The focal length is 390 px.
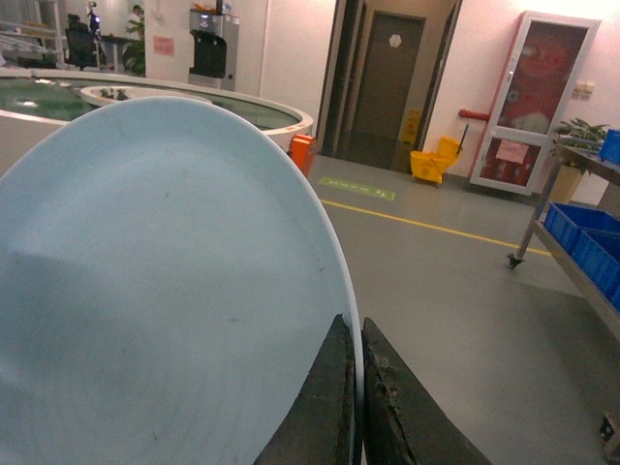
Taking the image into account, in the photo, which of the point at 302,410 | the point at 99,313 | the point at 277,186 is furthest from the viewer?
the point at 99,313

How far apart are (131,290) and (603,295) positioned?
6.354ft

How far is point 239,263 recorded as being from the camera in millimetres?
124

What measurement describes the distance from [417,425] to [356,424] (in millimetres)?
26

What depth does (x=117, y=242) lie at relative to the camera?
0.481 ft

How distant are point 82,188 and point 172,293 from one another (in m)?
0.061

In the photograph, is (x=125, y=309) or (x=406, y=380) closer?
(x=406, y=380)

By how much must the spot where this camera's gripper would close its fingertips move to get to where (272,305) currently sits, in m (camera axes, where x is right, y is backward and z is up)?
(-0.022, -0.016, 0.003)

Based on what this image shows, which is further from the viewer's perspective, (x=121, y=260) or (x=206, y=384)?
(x=121, y=260)

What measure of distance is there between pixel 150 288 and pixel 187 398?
0.041 meters

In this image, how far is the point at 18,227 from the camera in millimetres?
153

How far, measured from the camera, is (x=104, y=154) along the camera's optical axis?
0.150 metres

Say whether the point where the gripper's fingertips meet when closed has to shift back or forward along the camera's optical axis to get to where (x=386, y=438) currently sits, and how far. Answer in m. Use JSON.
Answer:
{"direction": "back", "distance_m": 0.031}

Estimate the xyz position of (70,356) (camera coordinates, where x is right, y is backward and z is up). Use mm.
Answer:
(-89, -141, -42)

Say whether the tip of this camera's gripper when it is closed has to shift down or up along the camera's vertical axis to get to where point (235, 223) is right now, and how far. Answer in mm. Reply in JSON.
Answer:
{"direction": "up", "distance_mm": 28}

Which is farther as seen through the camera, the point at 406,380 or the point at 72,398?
the point at 72,398

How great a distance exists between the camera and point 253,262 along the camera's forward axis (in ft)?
0.395

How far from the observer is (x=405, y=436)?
0.063m

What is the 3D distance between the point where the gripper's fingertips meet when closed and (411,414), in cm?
3.5

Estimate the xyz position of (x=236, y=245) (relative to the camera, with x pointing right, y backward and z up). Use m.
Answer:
(-0.025, -0.125, -0.002)

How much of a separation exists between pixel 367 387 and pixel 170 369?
0.073 meters

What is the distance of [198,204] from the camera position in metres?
0.134

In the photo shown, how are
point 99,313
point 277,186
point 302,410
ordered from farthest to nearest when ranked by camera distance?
point 99,313, point 277,186, point 302,410

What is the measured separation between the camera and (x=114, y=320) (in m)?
0.138

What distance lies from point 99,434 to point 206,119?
10.9cm

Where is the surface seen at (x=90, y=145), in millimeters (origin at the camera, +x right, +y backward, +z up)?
(-87, -150, 37)

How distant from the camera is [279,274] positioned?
0.114 metres
